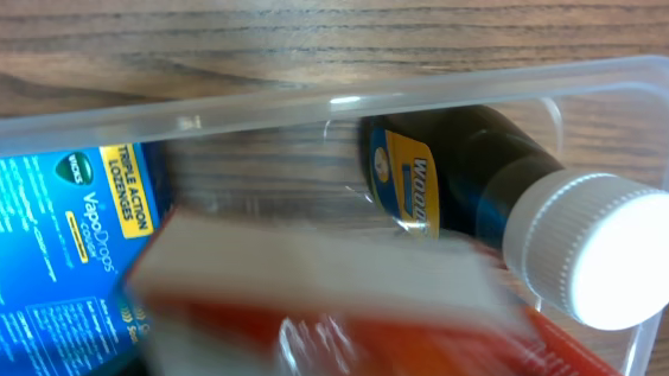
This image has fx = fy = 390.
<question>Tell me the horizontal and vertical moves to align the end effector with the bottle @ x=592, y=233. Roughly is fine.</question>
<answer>Right 5 centimeters, up 4 centimeters.</answer>
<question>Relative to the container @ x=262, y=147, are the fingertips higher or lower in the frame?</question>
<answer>Lower.</answer>
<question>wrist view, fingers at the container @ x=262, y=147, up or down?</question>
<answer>Up.</answer>
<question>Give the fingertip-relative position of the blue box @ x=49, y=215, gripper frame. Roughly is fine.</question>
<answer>Left 9 centimeters, up 2 centimeters, forward 4 centimeters.</answer>
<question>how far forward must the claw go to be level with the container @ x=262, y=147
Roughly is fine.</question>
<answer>Around 9 centimeters.</answer>
